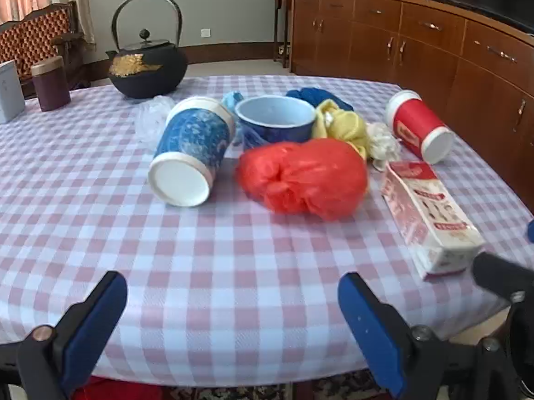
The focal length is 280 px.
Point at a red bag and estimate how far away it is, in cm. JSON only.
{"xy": [320, 177], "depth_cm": 18.9}
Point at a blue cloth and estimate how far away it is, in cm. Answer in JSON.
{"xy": [312, 95], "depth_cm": 32.7}
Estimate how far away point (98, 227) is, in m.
0.22
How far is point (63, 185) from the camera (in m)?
0.27
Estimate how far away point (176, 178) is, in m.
0.22
